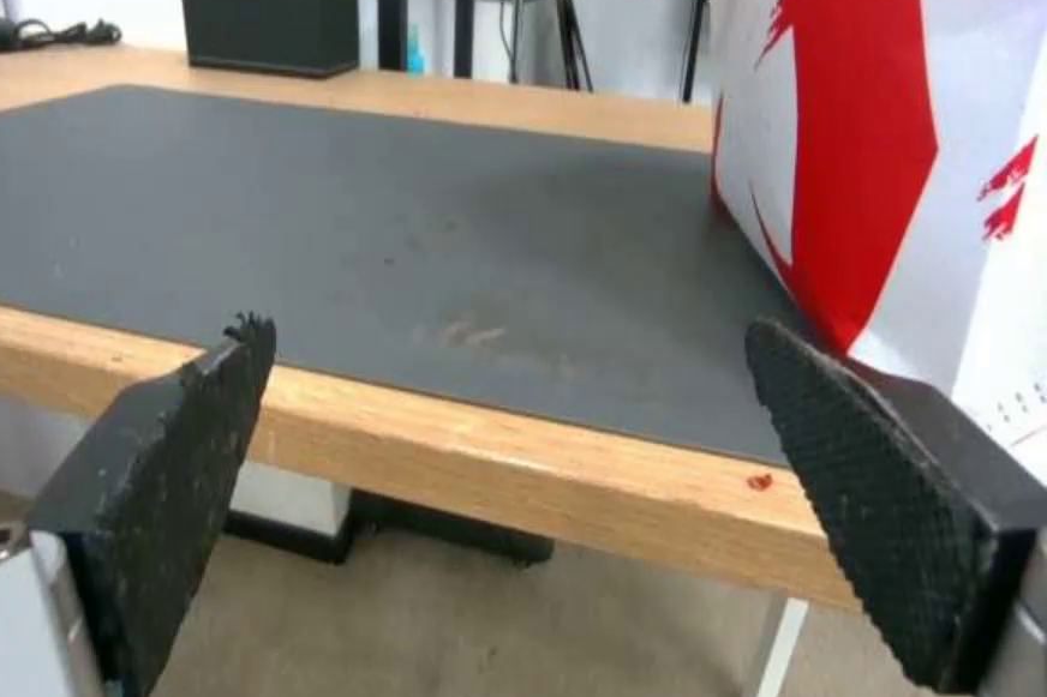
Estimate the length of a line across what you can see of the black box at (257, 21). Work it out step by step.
Real size ≈ 22.3 cm
Opposite edges: (185, 18), (356, 27)
Size in pixels = √((356 - 185)² + (27 - 18)²) = 171 px
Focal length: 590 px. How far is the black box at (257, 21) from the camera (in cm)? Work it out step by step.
Depth = focal length · real size / size in pixels = 590 · 22.3 / 171 = 76.9 cm
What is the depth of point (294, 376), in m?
0.247
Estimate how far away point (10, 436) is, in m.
1.280
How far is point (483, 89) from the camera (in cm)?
78.7
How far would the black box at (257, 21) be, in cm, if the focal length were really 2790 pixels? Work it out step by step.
Depth = focal length · real size / size in pixels = 2790 · 22.3 / 171 = 363.8 cm
